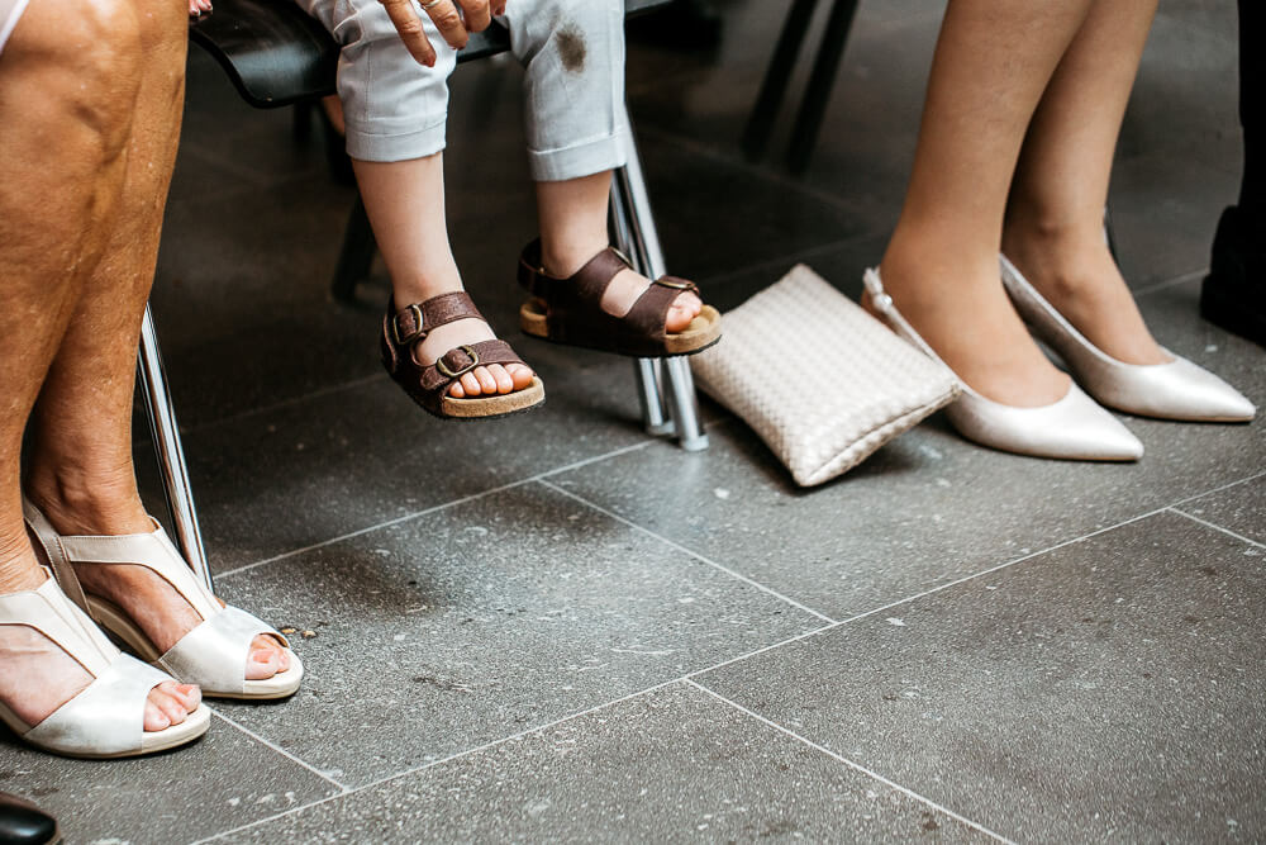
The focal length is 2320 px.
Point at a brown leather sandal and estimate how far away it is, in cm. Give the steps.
Position in the image: (600, 327)
Edges: (519, 281), (719, 335)
Span in the image = √((719 − 519)² + (335 − 281)²) = 207 px
Actual span ≈ 14.8 cm
Distance = focal length × actual span ÷ span in the image = 2320 × 14.8 ÷ 207 = 165.9 cm
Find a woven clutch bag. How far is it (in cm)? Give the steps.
Position in the image: (843, 371)
Edges: (719, 343), (929, 412)
Span in the image = √((929 − 719)² + (412 − 343)²) = 221 px
Actual span ≈ 16.7 cm
Distance = focal length × actual span ÷ span in the image = 2320 × 16.7 ÷ 221 = 175.3 cm
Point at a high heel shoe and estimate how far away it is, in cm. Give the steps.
Position in the image: (1018, 422)
Edges: (866, 290), (1134, 460)
Span in the image = √((1134 − 866)² + (460 − 290)²) = 317 px
Actual span ≈ 24.1 cm
Distance = focal length × actual span ÷ span in the image = 2320 × 24.1 ÷ 317 = 176.4 cm
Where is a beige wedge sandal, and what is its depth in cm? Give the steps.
Position in the image: (200, 644)
Edges: (23, 509), (289, 694)
Span in the image = √((289 − 23)² + (694 − 509)²) = 324 px
Actual span ≈ 20.4 cm
Distance = focal length × actual span ÷ span in the image = 2320 × 20.4 ÷ 324 = 146.1 cm
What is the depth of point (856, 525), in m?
1.673
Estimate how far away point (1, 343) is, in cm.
134.6
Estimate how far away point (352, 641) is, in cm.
153.2
